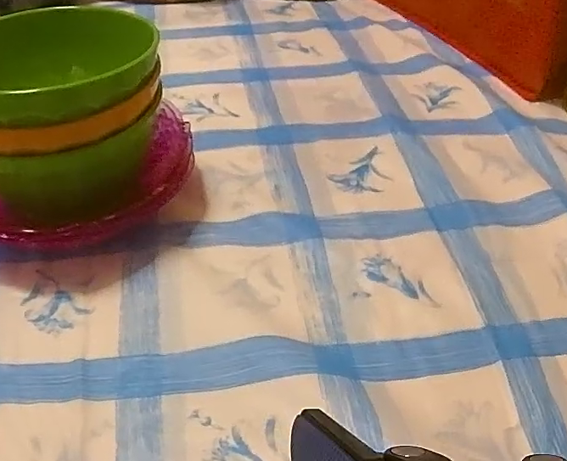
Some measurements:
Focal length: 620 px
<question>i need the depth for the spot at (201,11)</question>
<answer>752 millimetres</answer>
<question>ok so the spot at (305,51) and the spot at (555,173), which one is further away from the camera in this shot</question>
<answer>the spot at (305,51)</answer>
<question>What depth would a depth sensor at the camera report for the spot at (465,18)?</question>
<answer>650 millimetres</answer>
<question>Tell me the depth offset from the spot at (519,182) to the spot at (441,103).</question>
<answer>94 millimetres</answer>
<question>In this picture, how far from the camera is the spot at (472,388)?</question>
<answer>341 millimetres</answer>
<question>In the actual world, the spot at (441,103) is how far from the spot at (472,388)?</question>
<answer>319 millimetres</answer>
